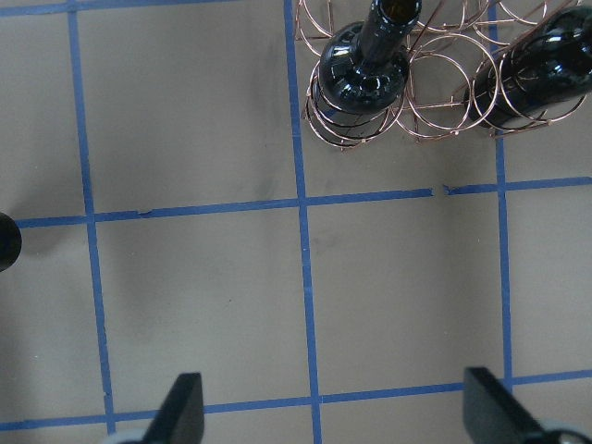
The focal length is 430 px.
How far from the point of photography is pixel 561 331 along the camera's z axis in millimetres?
527

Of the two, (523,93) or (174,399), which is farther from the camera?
(523,93)

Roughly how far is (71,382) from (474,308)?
49.2 centimetres

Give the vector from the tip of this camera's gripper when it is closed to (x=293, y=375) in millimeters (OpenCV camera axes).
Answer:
(-20, 128, 357)

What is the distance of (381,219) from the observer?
1.670 feet

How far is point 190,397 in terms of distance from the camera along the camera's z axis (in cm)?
12.8

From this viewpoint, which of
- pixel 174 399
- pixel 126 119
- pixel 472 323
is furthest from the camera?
pixel 472 323

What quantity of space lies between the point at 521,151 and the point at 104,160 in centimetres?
49.0

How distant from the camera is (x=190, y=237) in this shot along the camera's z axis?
1.645 ft

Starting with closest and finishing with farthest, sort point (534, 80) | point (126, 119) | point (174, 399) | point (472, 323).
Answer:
point (174, 399) → point (534, 80) → point (126, 119) → point (472, 323)

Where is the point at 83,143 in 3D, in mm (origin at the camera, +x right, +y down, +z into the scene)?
(-250, -87, 490)

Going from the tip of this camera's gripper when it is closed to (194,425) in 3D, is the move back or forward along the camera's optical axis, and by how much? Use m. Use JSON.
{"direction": "back", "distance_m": 0.025}

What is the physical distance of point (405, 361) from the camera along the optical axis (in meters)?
0.52

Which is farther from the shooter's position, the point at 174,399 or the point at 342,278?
the point at 342,278

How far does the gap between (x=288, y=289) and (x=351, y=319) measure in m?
0.09

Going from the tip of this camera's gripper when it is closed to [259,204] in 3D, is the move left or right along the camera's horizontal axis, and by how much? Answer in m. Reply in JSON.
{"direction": "left", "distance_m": 0.060}

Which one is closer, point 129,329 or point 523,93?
point 523,93

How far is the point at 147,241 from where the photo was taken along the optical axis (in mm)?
500

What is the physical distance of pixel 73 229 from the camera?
0.49 metres

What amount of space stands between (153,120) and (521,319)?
501mm

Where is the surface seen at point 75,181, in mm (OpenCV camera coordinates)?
(-261, -43, 492)

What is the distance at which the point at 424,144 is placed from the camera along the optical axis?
19.88 inches

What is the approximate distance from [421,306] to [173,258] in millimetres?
302

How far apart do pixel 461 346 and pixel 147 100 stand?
1.554ft

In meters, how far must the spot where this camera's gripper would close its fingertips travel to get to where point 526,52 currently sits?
0.34

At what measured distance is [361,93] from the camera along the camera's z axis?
0.33 m

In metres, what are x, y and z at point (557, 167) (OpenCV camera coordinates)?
(0.308, -0.062, 0.514)
